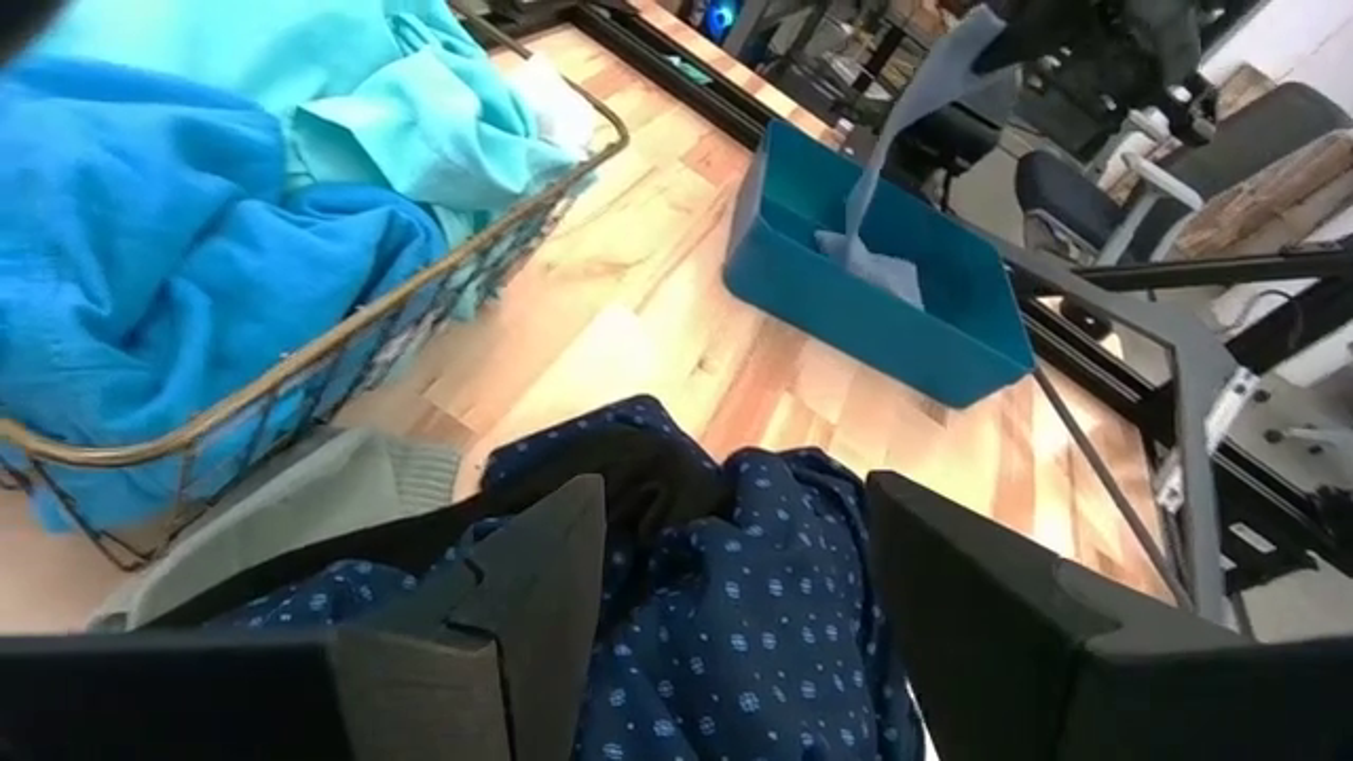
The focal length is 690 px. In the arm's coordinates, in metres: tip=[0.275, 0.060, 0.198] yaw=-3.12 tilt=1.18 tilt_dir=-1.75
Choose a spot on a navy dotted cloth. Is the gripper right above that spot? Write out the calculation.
Navy dotted cloth: pixel (745, 673)
Where the gripper would land: below the picture
Gap right in the picture ~ 0.047 m
Gap up in the picture ~ 0.013 m
Picture right, in the arm's axes = (cos(yaw), sin(yaw)) = (cos(-3.12), sin(-3.12)) = (-1.000, -0.022)
Picture up, in the arm's axes = (-sin(yaw), cos(yaw)) = (0.022, -1.000)
Move = gap right * picture right + gap up * picture up = 0.047 * (-1.000, -0.022) + 0.013 * (0.022, -1.000) = (-0.047, -0.014) m
Target = tip + move = (0.275, 0.060) + (-0.047, -0.014) = (0.228, 0.046) m
Distance to move = sqrt((-0.047)**2 + (-0.014)**2) = 0.049 m
Lined up (within 0.02 m)? 0.049 >= 0.02, so no
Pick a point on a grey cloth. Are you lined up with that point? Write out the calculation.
Grey cloth: pixel (360, 478)
Where the gripper would land: below the picture
Gap right in the picture ~ -0.072 m
Gap up in the picture ~ 0.111 m
Picture right, in the arm's axes = (cos(yaw), sin(yaw)) = (cos(-3.12), sin(-3.12)) = (-1.000, -0.022)
Picture up, in the arm's axes = (-sin(yaw), cos(yaw)) = (0.022, -1.000)
Move = gap right * picture right + gap up * picture up = -0.072 * (-1.000, -0.022) + 0.111 * (0.022, -1.000) = (0.074, -0.109) m
Target = tip + move = (0.275, 0.060) + (0.074, -0.109) = (0.349, -0.049) m
Distance to move = sqrt(0.074**2 + (-0.109)**2) = 0.132 m
Lined up (within 0.02 m)? 0.132 >= 0.02, so no
